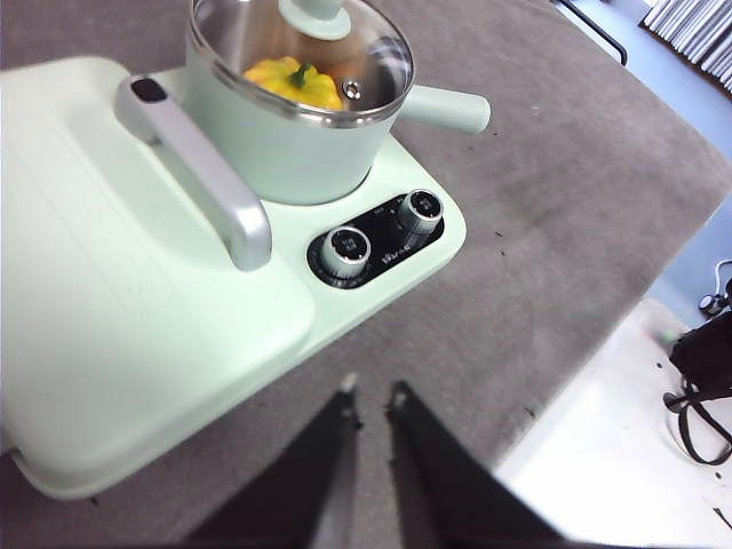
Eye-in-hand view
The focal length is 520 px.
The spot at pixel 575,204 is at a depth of 610 mm.
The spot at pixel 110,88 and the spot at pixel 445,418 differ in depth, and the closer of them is the spot at pixel 110,88.
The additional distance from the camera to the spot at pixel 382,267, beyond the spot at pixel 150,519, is 77 mm.
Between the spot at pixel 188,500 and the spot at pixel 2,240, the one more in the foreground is the spot at pixel 2,240.
